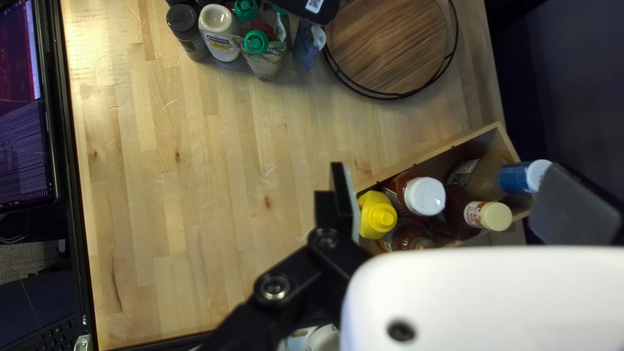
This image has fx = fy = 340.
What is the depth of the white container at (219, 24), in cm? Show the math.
Real size ≈ 5.8 cm
Edge pixels: (203, 39), (240, 25)
Size in the image = √((240 − 203)² + (39 − 25)²) = 40 px
Distance = focal length × real size ÷ size in the image = 340 × 5.8 ÷ 40 = 49.3 cm
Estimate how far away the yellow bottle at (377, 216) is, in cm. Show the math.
Real size ≈ 6.5 cm
Edge pixels: (376, 191), (379, 237)
Size in the image = √((379 − 376)² + (237 − 191)²) = 46 px
Distance = focal length × real size ÷ size in the image = 340 × 6.5 ÷ 46 = 48.0 cm
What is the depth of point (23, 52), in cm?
57.8
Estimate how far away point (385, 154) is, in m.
0.618
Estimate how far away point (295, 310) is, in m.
0.107
